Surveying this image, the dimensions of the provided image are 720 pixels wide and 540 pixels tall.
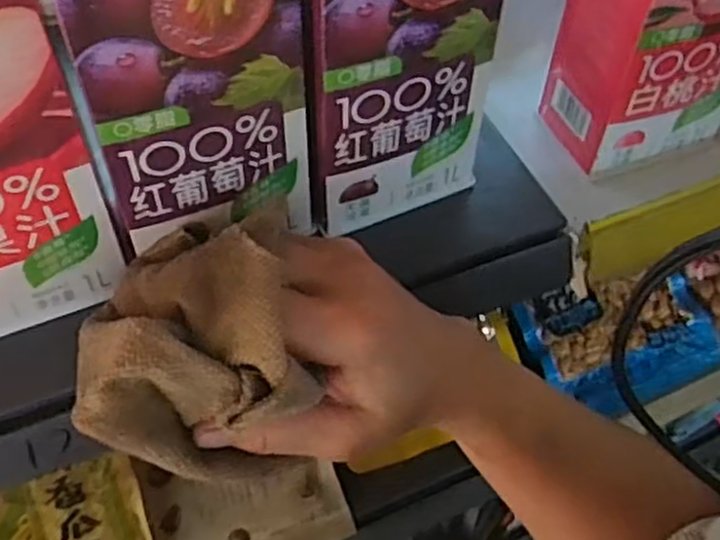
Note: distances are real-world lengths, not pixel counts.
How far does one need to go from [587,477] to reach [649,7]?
8.82 inches

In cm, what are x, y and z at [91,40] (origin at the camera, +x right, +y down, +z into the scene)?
(-9.2, -7.9, 24.0)

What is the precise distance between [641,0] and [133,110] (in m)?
0.244

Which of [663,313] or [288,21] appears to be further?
[663,313]

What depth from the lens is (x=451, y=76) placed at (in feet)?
1.062

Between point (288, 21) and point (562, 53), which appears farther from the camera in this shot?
point (562, 53)

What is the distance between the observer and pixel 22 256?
30.9cm

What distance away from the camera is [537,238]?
1.259 ft

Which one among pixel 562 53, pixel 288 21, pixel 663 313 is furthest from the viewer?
pixel 663 313

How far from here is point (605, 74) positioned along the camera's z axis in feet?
1.274

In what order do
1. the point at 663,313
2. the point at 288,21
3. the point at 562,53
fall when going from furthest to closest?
the point at 663,313 > the point at 562,53 > the point at 288,21

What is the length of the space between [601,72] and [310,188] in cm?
17.4

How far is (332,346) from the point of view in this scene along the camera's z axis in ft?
0.912

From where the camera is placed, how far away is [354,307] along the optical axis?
28.1 cm

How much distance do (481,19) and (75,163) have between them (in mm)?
180

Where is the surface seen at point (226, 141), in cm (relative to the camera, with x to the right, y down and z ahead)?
(-5.7, -5.5, 30.3)

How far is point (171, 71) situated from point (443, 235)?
0.187 meters

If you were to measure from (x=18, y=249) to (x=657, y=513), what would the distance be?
0.314m

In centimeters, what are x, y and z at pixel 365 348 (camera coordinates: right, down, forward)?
(0.2, 2.7, 27.9)

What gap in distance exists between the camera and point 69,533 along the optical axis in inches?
18.95

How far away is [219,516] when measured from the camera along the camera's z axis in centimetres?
53.8

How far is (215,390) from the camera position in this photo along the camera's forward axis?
0.266 metres
